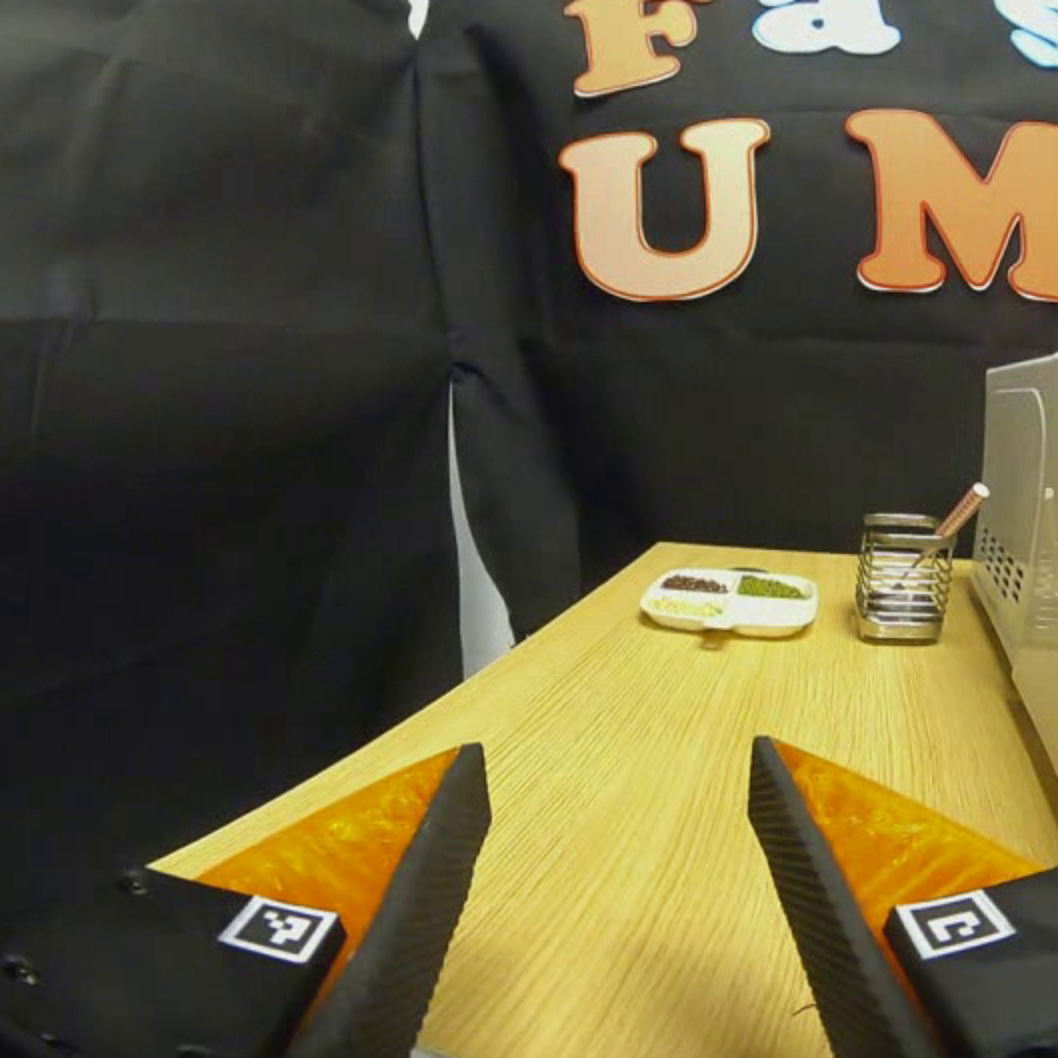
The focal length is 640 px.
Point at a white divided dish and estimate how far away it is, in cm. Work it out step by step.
Location: (731, 601)
Edges: (643, 595), (816, 607)
Size in pixels = √((816 − 643)² + (607 − 595)²) = 173 px
Physical size ≈ 16.2 cm
Depth = focal length × physical size / size in pixels = 640 × 16.2 / 173 = 59.9 cm
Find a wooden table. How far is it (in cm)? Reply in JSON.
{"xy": [647, 793], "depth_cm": 28.1}
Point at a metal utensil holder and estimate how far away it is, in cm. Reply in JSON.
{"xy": [903, 577], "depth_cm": 50.4}
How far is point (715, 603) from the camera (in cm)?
56.8
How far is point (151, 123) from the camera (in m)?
0.481
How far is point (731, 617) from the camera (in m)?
0.531
